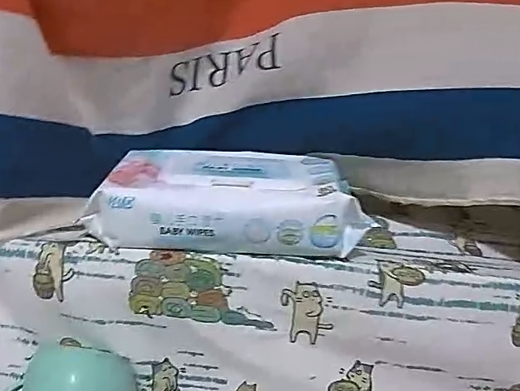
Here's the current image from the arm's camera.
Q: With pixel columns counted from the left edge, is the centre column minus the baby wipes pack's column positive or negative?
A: Positive
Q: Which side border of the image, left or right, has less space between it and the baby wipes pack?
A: Left
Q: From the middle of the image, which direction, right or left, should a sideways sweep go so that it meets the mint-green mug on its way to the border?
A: Left
